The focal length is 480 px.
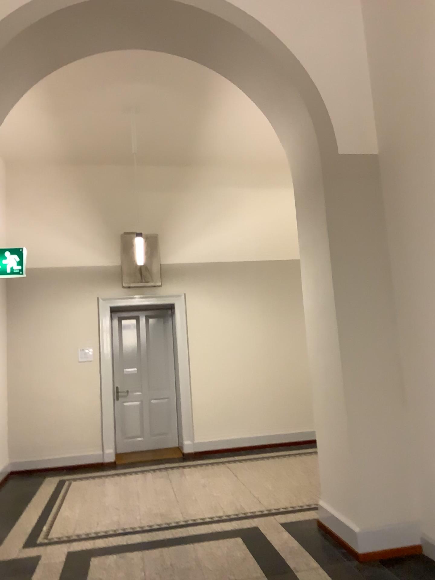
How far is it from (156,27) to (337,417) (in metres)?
3.54

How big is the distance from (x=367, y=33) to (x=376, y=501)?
3675mm

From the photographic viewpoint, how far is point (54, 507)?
490 cm

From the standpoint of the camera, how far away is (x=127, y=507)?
4.88 m

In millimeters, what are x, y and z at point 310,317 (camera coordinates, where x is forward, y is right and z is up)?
(3969, 753, -236)

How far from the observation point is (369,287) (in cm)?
373

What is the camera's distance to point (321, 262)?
12.6 ft

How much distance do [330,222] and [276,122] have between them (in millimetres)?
1185

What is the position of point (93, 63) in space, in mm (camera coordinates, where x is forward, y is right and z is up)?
(4754, -1230, 2204)

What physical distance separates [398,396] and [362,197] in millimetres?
1571

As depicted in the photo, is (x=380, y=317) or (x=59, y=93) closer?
(x=380, y=317)

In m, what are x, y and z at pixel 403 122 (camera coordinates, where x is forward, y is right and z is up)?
(3.53, 1.35, 1.21)

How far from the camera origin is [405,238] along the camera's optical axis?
360 cm

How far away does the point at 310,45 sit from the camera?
3.97 meters

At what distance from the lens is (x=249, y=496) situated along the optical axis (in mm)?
4961

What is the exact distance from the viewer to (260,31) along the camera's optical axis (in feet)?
12.7

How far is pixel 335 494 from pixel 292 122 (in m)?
3.08

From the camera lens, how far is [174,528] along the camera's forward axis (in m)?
4.33

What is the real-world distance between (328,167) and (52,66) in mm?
2414
